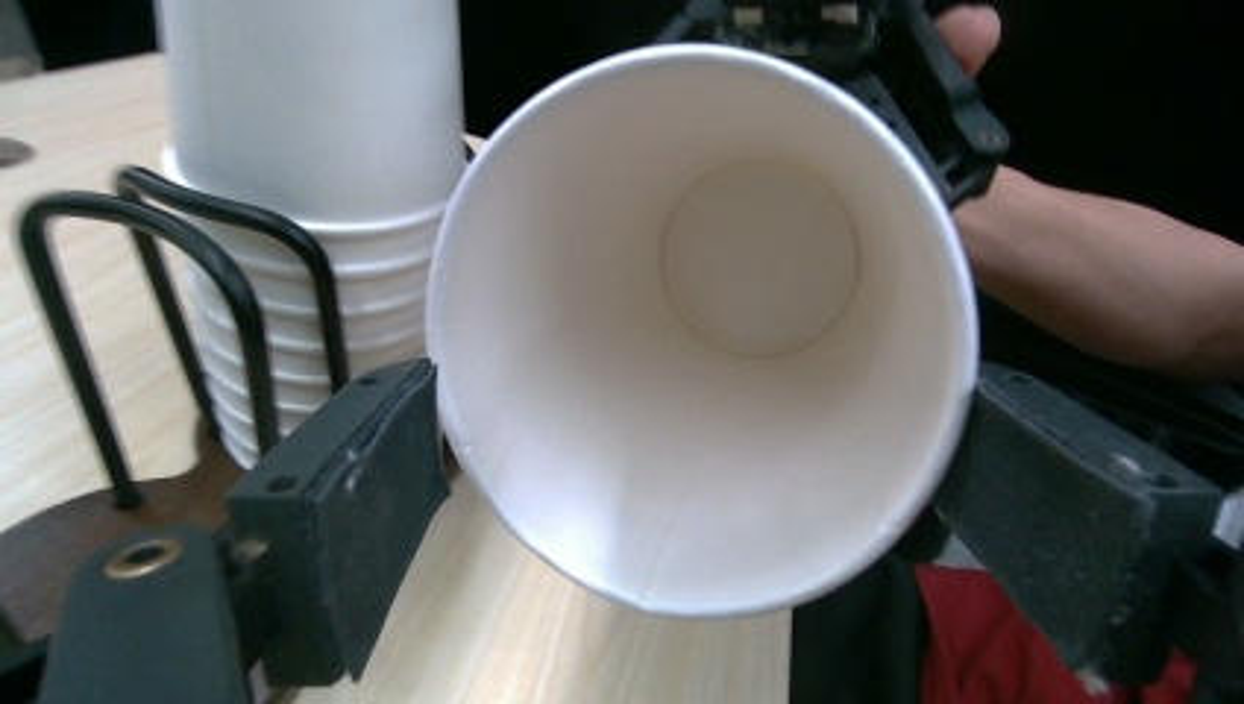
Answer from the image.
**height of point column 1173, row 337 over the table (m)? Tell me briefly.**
Measured up from the table, point column 1173, row 337 is at 0.092 meters.

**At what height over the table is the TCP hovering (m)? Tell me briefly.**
The tool tip's height over the table is 0.150 meters.

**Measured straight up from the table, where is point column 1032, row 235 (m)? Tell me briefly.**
Measured up from the table, point column 1032, row 235 is at 0.123 meters.

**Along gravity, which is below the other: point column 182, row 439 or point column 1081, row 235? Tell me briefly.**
The one that's lower is point column 182, row 439.

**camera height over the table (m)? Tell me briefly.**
The lens's height over the table is 0.221 meters.

